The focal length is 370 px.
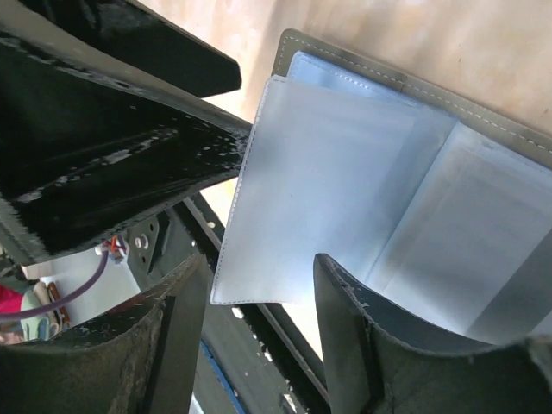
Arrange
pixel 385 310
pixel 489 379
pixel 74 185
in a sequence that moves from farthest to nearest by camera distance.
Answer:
pixel 74 185 > pixel 385 310 > pixel 489 379

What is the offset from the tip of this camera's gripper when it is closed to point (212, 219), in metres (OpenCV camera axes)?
(-0.038, -0.013, 0.112)

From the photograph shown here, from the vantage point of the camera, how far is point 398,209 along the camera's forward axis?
14.6 centimetres

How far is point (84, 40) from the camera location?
0.150 m

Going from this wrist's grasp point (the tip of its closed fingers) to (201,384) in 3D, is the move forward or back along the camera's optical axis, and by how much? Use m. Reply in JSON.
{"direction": "forward", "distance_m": 0.144}

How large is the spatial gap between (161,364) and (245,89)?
16.0 cm

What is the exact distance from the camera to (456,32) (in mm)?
123

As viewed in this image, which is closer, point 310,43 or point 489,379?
point 489,379

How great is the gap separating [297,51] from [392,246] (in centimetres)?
9.9

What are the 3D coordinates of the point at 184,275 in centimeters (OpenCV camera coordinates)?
(-2.8, 2.1, 11.3)

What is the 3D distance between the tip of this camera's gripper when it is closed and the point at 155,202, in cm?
4.8

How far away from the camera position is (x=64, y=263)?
0.587 meters

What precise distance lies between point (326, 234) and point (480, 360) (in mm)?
107

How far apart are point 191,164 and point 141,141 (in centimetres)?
1.8

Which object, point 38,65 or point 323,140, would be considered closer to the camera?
point 38,65

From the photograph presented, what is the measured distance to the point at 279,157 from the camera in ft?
0.409

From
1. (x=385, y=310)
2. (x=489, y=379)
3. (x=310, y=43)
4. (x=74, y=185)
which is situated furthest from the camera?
(x=310, y=43)

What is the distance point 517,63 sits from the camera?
0.368ft

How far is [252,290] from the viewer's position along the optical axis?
0.489ft

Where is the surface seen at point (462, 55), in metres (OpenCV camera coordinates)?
(0.062, -0.050, 0.123)

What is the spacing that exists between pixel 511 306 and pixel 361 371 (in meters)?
0.075

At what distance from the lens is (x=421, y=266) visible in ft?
0.470

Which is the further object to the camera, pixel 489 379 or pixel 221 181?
pixel 221 181

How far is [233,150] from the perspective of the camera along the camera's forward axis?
124 mm

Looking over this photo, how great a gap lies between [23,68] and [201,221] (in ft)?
0.639

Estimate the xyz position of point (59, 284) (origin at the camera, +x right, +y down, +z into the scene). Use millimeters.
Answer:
(-378, 135, 641)

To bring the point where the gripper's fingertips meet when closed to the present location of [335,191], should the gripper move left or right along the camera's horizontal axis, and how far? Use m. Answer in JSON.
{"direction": "right", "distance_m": 0.028}
